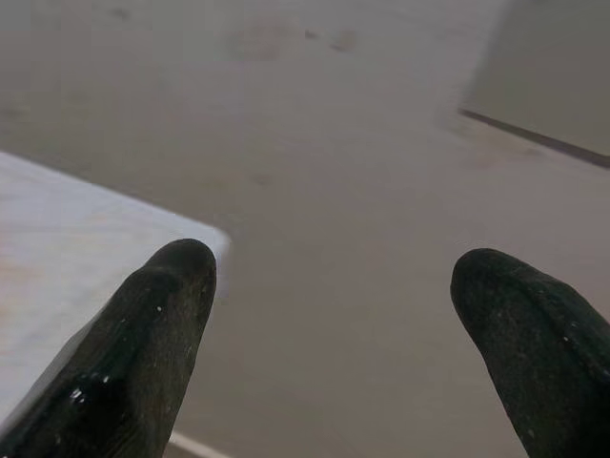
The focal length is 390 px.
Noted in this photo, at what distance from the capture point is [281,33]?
1.336 ft

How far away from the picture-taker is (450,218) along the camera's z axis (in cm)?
44.3

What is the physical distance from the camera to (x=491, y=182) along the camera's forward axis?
0.42 m

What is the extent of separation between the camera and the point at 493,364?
85 mm

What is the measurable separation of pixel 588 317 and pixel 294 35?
407 mm

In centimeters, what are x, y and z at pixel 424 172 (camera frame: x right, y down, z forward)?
(12.9, -6.2, 43.0)

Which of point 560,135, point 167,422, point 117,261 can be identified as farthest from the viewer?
point 560,135

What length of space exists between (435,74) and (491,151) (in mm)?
99

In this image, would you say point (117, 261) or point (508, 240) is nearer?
point (117, 261)

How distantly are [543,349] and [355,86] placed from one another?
0.39 metres

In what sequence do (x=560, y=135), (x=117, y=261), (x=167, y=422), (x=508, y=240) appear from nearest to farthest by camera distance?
(x=167, y=422) → (x=117, y=261) → (x=560, y=135) → (x=508, y=240)

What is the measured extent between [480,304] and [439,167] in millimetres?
362

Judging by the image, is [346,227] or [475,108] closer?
[475,108]

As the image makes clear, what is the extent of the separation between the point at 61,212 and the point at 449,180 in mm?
365

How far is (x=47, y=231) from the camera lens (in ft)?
0.76

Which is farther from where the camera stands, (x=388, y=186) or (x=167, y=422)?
(x=388, y=186)

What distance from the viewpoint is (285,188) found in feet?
1.56

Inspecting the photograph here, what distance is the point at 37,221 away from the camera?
0.24m

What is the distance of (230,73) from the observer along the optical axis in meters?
0.43

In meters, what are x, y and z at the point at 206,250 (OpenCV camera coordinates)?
(-0.026, 0.006, 0.099)

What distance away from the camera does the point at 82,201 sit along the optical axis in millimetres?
268

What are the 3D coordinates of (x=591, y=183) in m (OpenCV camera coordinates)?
(0.292, -0.046, 0.397)

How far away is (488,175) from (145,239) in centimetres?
34.8
